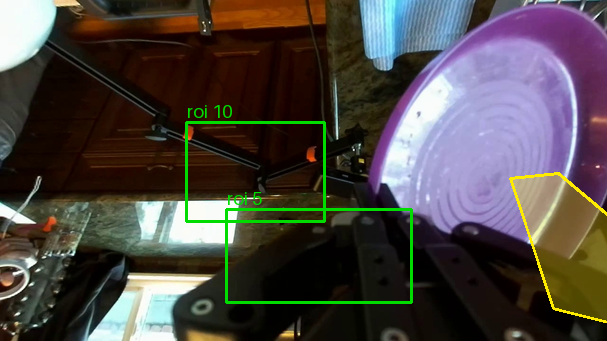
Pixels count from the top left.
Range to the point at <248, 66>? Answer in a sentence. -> As far as I can tell, the point at <248, 66> is 1.44 metres from the camera.
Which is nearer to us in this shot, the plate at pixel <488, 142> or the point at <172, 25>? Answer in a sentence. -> For the plate at pixel <488, 142> versus the point at <172, 25>, closer to the camera is the plate at pixel <488, 142>.
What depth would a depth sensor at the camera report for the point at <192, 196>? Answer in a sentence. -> The picture puts the point at <192, 196> at a depth of 1.11 metres.
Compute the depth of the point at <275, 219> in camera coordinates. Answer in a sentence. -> The point at <275, 219> appears at a camera distance of 1.19 metres.
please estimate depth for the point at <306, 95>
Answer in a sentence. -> From the viewpoint of this photo, the point at <306, 95> is 1.32 metres away.
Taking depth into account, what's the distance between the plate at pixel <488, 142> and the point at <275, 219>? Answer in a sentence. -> The straight-line distance between the plate at pixel <488, 142> and the point at <275, 219> is 1.03 metres.
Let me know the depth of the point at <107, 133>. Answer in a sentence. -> The point at <107, 133> appears at a camera distance of 1.31 metres.
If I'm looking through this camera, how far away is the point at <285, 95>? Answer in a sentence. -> The estimated depth of the point at <285, 95> from the camera is 1.32 metres.
